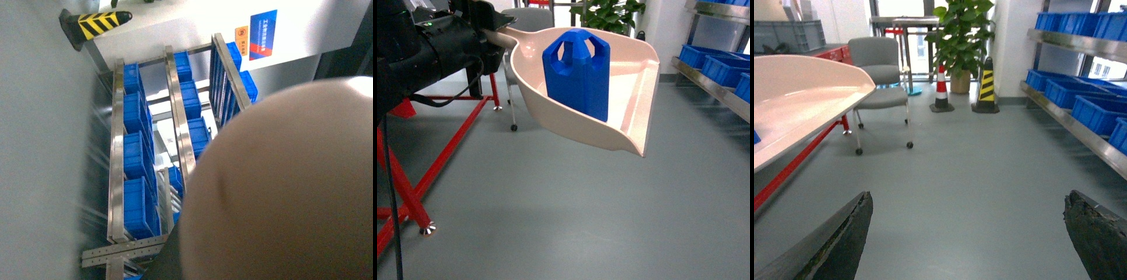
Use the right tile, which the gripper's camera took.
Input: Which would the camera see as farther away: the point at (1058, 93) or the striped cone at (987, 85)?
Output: striped cone at (987, 85)
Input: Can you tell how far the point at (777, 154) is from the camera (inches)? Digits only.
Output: 10
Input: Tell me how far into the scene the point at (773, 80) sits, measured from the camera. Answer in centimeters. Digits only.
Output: 36
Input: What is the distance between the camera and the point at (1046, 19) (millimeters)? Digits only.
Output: 2156
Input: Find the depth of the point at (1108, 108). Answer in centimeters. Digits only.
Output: 181
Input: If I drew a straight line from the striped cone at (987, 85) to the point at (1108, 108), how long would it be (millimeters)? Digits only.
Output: 1302
